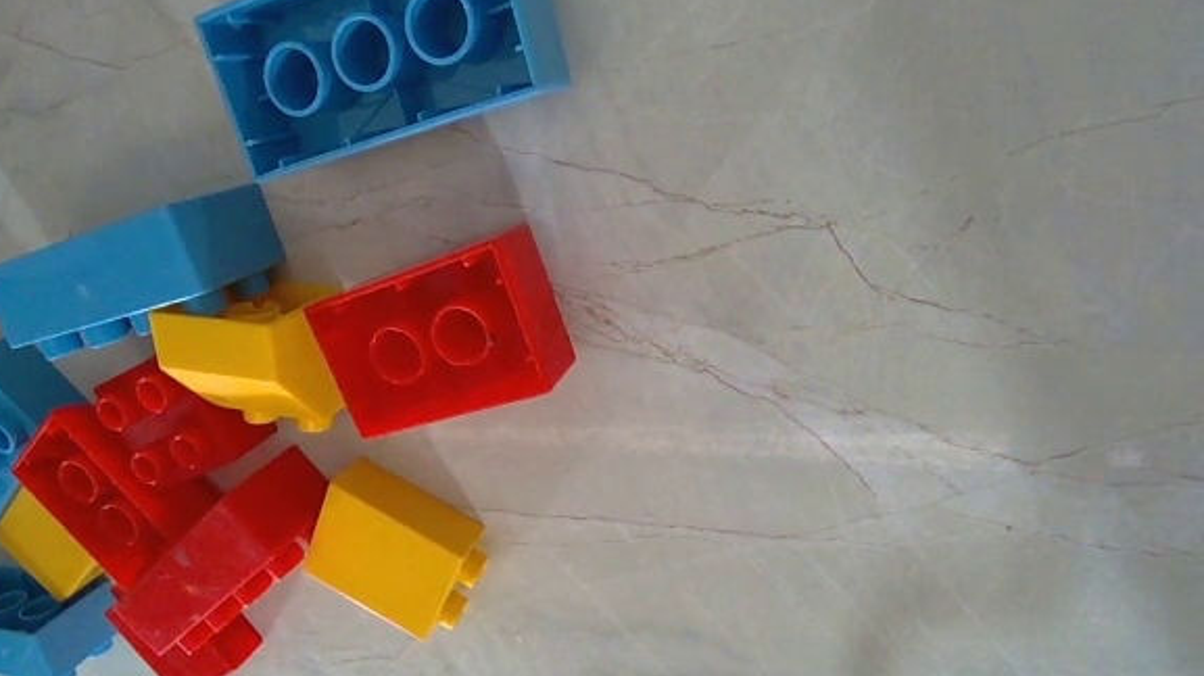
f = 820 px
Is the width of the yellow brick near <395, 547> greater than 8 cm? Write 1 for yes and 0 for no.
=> 0
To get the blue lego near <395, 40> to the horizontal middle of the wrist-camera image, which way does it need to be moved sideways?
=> Right
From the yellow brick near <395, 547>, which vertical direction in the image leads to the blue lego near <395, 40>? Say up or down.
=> Up
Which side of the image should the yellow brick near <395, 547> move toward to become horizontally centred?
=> Right
